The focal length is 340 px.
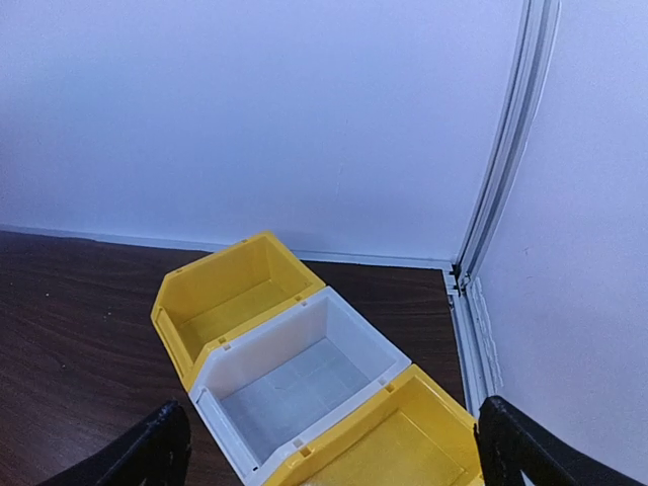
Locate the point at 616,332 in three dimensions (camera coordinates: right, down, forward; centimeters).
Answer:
(21.5, 6.9, 18.9)

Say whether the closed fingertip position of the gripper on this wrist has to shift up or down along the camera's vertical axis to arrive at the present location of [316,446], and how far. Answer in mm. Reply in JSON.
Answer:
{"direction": "down", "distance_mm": 101}

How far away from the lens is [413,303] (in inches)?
17.55

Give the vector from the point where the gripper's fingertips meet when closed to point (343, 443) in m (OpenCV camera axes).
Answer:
(0.011, 0.126, 0.177)

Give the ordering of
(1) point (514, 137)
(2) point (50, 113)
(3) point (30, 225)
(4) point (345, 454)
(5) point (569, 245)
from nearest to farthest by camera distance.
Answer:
1. (5) point (569, 245)
2. (4) point (345, 454)
3. (1) point (514, 137)
4. (2) point (50, 113)
5. (3) point (30, 225)

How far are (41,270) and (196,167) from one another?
35.1cm

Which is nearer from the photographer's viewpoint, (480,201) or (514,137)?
(514,137)

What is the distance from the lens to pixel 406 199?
458mm

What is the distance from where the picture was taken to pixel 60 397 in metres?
0.296

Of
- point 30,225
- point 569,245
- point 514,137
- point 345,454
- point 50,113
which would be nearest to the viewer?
point 569,245

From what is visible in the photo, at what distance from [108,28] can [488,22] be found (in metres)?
0.464

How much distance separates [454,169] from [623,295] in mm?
275

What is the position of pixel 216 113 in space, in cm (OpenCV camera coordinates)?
(-14.3, -16.1, 40.0)

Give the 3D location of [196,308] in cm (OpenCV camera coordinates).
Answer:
(-16.6, 8.5, 40.6)

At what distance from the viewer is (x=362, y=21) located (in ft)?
1.044

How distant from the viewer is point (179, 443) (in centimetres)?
8.4

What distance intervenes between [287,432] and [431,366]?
180 mm

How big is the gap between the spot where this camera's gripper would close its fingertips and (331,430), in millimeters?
175

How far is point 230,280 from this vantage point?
1.384 feet

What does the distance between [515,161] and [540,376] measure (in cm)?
25.4

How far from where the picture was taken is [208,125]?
410 millimetres

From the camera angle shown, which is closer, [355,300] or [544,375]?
[544,375]

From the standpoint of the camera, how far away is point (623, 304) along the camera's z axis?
0.186m

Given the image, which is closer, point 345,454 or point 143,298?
point 345,454

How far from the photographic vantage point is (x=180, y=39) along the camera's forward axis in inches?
13.31

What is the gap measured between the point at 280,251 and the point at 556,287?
0.991 ft

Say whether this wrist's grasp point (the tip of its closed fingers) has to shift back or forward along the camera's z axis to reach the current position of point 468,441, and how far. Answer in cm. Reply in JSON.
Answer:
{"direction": "forward", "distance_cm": 15.5}
